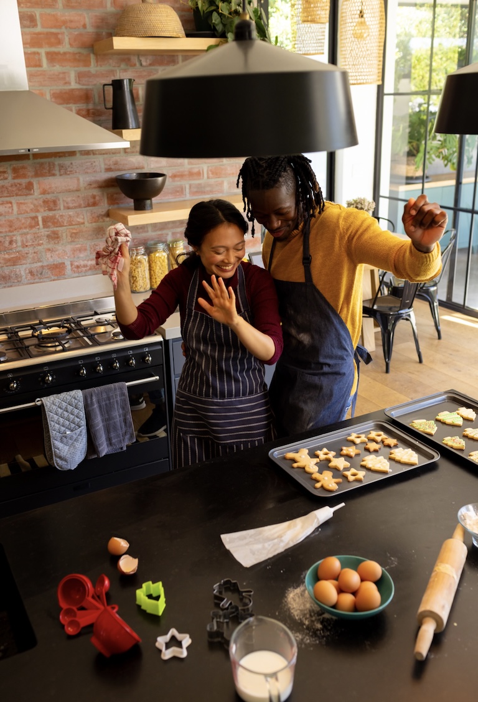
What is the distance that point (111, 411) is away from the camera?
2723 mm

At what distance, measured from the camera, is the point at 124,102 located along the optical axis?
2893 mm

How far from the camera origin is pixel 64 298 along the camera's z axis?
3.16m

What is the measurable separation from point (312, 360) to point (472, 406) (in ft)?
1.66

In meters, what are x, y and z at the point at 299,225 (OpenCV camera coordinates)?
(0.17, -0.36, 1.82)

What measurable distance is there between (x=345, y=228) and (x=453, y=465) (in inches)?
27.8

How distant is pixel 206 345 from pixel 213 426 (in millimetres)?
255

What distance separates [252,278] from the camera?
6.40 feet

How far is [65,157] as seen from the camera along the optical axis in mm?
2992

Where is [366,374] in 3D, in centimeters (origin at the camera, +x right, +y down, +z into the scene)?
(89, 17, 442)

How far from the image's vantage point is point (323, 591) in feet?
3.83

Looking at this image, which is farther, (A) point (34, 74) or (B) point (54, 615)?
(A) point (34, 74)

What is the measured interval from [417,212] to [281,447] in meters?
0.71

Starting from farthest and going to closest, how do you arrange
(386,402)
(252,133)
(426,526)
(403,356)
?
(403,356), (386,402), (426,526), (252,133)

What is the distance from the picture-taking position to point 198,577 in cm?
130

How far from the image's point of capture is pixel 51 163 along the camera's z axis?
2.97m

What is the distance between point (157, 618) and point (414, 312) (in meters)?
4.87

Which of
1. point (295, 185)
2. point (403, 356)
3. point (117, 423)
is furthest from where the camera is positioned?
point (403, 356)

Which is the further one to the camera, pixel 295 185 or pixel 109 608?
pixel 295 185

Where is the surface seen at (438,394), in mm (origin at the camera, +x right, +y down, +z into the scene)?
(625, 138, 1981)

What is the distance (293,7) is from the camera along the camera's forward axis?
3.77 m

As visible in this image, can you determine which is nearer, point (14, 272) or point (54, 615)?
point (54, 615)

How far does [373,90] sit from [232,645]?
18.8 ft
